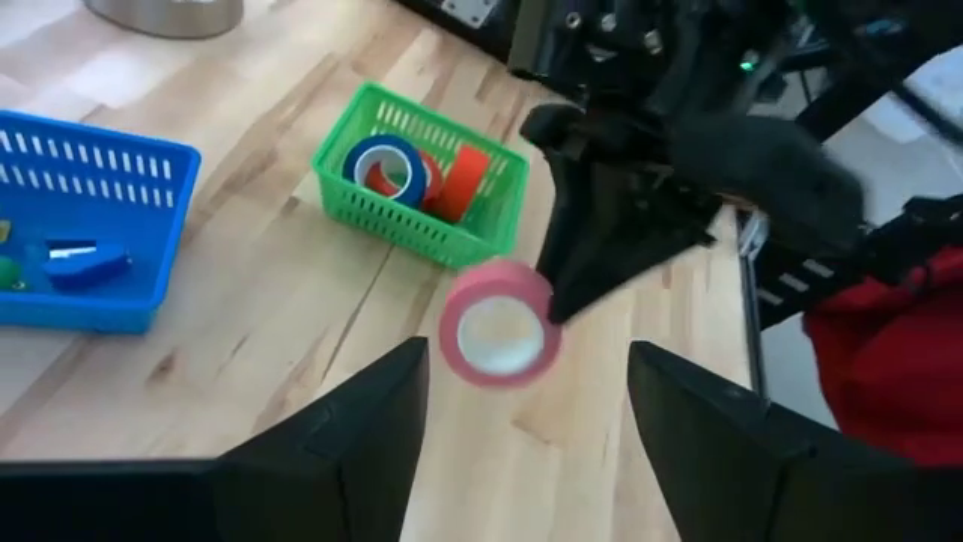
To aim straight at the blue tape roll located at (x=382, y=149), how far up or down in the end effector's frame should the gripper travel (millimetres)? Tell me briefly. Jog 17 millimetres up.
tool tip to the green basket located at (x=459, y=246), distance please
Measure in millimetres. Tell me briefly. It measures 284 millimetres.
In order to align with the blue tape roll located at (x=382, y=149), should the arm translate left or right? Tell me briefly. Left for the blue tape roll located at (x=382, y=149).
